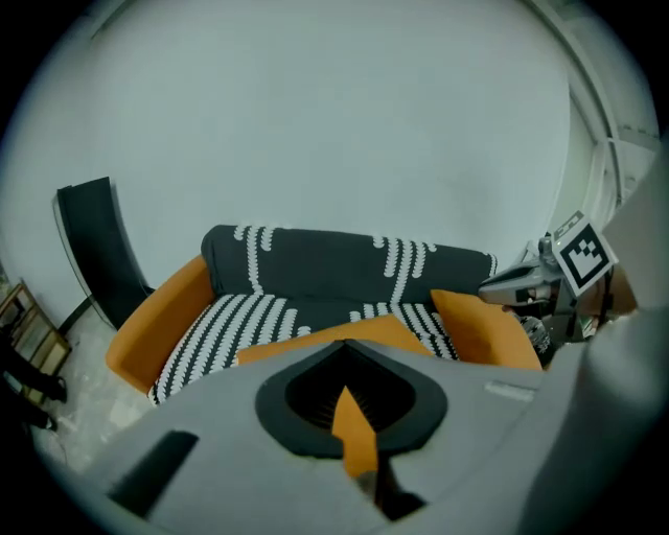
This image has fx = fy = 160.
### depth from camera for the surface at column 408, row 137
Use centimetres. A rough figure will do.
46cm

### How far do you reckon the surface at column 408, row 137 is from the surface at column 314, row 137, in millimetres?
348mm

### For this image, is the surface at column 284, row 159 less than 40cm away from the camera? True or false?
false

